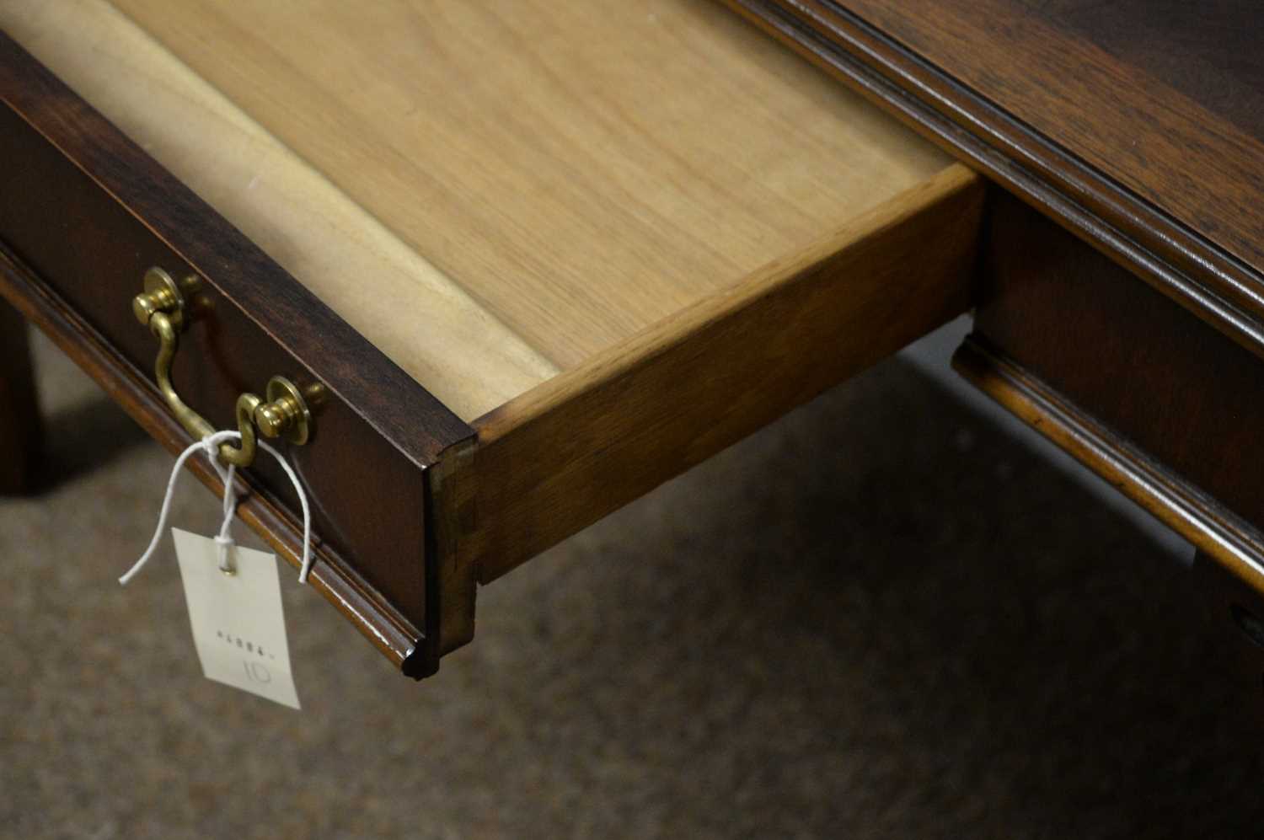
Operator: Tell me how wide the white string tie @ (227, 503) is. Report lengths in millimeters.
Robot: ~50 millimeters.
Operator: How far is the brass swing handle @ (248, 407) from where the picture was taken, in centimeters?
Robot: ~84 centimeters.
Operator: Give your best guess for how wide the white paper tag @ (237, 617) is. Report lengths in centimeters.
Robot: ~3 centimeters.
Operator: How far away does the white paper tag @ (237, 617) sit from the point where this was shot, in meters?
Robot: ~0.91 meters.
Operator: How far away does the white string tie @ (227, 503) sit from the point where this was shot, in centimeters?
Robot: ~88 centimeters.
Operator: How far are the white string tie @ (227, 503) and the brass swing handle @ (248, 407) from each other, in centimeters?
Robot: ~6 centimeters.
